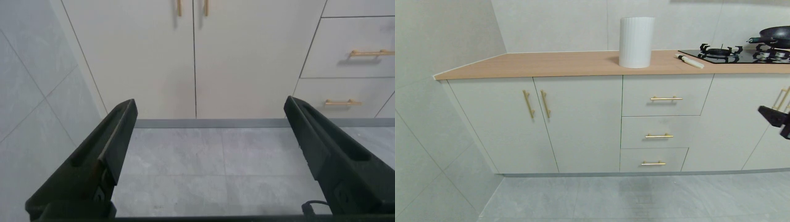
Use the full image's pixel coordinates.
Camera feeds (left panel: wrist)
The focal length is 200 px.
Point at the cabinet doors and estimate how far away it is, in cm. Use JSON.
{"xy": [191, 55], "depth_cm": 73.9}
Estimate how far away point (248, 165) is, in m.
0.881
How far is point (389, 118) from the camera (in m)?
1.010
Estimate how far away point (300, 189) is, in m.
0.794
